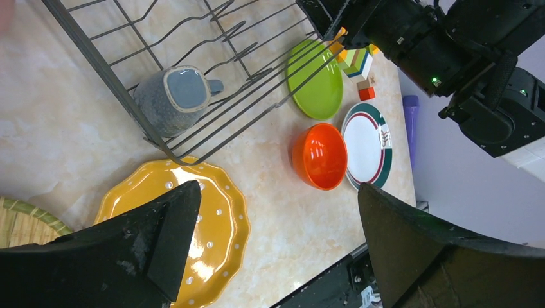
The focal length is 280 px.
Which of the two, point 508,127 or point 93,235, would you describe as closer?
point 93,235

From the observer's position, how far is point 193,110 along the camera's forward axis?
256 mm

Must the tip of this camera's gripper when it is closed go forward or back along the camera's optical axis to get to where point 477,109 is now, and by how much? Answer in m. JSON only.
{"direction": "forward", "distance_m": 0.105}

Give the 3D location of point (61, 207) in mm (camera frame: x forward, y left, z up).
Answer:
(280, 220, -55)

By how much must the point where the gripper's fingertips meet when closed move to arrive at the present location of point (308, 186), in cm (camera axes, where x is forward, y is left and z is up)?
(36.0, -5.7, -4.0)

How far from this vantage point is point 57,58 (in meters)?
0.284

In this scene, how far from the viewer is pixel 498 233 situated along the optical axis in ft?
2.322

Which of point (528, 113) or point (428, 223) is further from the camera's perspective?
point (528, 113)

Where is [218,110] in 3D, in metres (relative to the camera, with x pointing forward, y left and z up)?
(0.401, 0.085, 0.063)

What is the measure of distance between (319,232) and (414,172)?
18.80 inches

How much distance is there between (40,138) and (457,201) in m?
0.902

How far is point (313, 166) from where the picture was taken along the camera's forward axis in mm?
486

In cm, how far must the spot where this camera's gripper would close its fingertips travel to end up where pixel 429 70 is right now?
22.2

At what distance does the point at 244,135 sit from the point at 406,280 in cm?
35.5

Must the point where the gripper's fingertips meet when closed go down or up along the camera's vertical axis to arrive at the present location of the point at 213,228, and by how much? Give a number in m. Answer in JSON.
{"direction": "down", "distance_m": 0.081}

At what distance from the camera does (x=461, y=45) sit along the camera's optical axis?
0.821 ft

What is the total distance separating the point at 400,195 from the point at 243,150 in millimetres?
502

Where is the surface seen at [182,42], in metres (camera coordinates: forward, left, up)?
(0.372, 0.127, 0.150)

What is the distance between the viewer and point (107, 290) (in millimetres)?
70

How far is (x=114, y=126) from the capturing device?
314mm

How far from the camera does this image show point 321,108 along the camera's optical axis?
533mm

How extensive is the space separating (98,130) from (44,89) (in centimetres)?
6.0

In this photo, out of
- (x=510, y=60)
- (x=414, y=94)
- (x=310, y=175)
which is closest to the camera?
(x=510, y=60)

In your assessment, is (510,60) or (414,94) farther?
(414,94)

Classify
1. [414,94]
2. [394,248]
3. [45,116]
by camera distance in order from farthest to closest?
[414,94] → [45,116] → [394,248]

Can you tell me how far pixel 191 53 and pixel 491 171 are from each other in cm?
75.3

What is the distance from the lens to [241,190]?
419 mm
